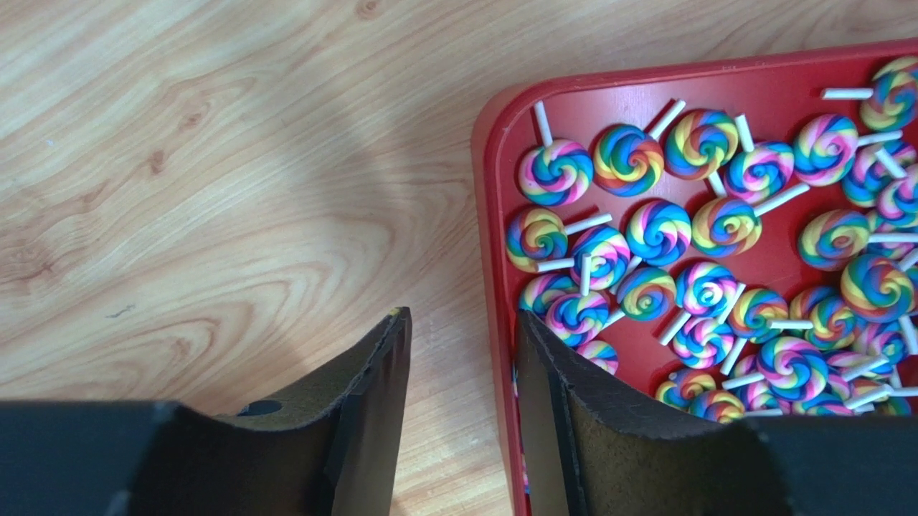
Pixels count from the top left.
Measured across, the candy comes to 1 inch.
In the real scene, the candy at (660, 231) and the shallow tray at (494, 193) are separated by 3 inches, point to point.
